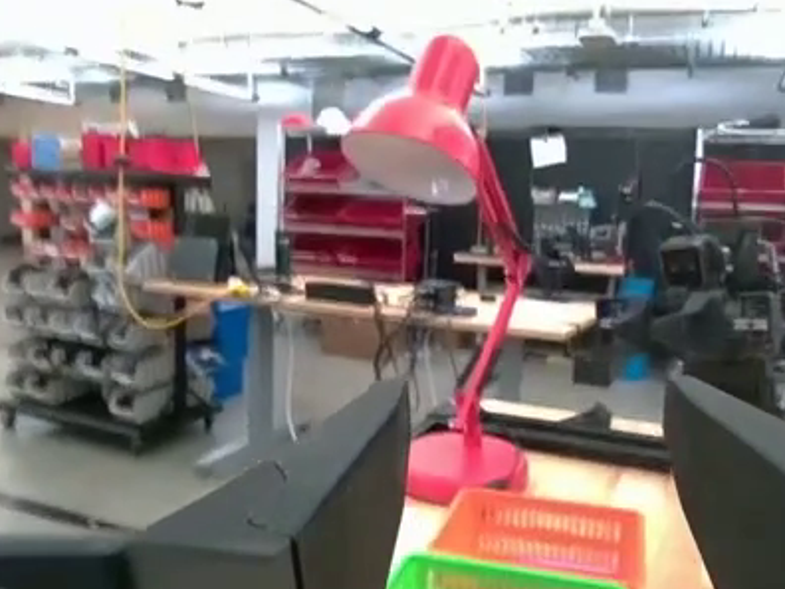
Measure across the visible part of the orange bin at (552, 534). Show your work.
Actual size ~ 15.2 cm
Edge pixels: (451, 513), (643, 554)
Size in pixels = sqrt((643 - 451)**2 + (554 - 513)**2) = 196 px
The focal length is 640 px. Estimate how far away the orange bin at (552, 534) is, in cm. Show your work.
Depth = focal length * actual size / size in pixels = 640 * 15.2 / 196 = 49.6 cm
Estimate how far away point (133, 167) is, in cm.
273.1
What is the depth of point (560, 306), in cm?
246.2
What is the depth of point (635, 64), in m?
4.619
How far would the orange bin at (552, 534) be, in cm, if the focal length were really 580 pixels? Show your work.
Depth = focal length * actual size / size in pixels = 580 * 15.2 / 196 = 45.0 cm
